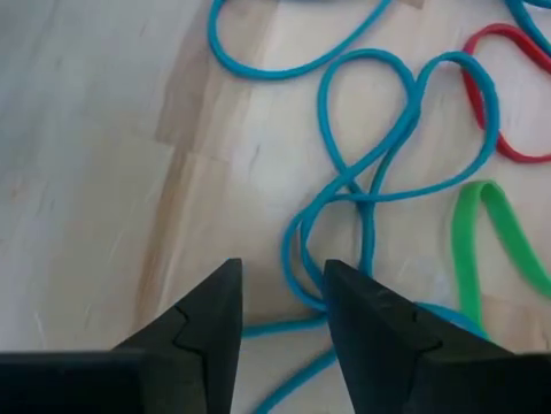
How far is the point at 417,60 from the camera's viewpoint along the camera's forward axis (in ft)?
0.389

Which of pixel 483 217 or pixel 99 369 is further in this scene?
pixel 483 217

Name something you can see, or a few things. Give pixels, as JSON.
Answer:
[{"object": "blue rubber band", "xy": [363, 173]}]

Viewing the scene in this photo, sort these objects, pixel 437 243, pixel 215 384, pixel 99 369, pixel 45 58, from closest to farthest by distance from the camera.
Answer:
pixel 99 369, pixel 215 384, pixel 45 58, pixel 437 243

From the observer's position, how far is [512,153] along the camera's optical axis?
0.125 m

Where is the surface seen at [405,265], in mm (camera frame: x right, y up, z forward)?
(41, -18, 119)

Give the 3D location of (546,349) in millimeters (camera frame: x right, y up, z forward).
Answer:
(92, -48, 131)

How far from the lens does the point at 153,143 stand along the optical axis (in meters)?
0.102

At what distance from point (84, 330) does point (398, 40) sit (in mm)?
126

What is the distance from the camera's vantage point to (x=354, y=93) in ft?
0.375

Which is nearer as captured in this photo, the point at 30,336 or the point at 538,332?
the point at 30,336

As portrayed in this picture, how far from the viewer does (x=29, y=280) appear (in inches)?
3.75

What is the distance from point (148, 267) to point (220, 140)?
4.1cm

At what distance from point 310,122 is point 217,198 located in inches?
1.40

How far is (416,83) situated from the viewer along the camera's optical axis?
118 millimetres

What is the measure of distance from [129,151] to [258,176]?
0.121ft

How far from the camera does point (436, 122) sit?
12.0 centimetres

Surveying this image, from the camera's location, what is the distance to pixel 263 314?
10.9cm
